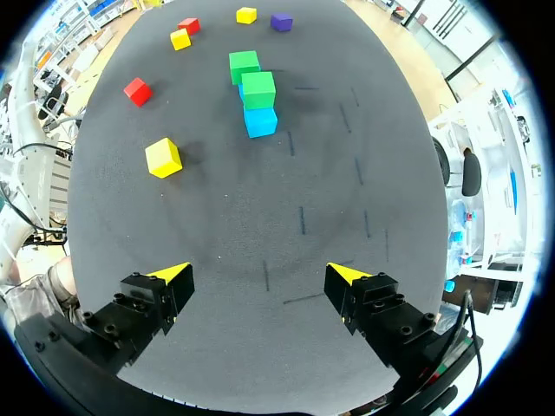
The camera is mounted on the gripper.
Query: Tell me how far into the scene point (x=299, y=327) sits, measured from the camera. Report lengths in meters. Use a full sentence.
Result: The estimated depth of point (x=299, y=327) from the camera is 0.181 m.
Query: Check which of point (x=310, y=60) and point (x=140, y=164) is farther from the camera. Use a full sentence.
Result: Between point (x=140, y=164) and point (x=310, y=60), the one that lies farther from the camera is point (x=310, y=60).
Query: Is distance camera to point (x=204, y=174) smaller than 0.27 m? True or false?
Result: True
Query: Estimate depth: point (x=374, y=159). Report lengths in meters. Use a full sentence.
Result: Seen from the camera, point (x=374, y=159) lies at a depth of 0.208 m.
Query: Depth to point (x=299, y=100), please. Report lengths in meters. Use a full sentence.
Result: As far as I can tell, point (x=299, y=100) is 0.211 m from the camera.
Query: What depth does the camera see point (x=142, y=113) at? Report lengths in meters. Use a full sentence.
Result: In camera coordinates, point (x=142, y=113) has a depth of 0.199 m.
Query: Between point (x=299, y=327) and point (x=140, y=164), what's the distance? Report lengths in meters. Use a full sentence.
Result: The straight-line distance between point (x=299, y=327) and point (x=140, y=164) is 0.284 m.
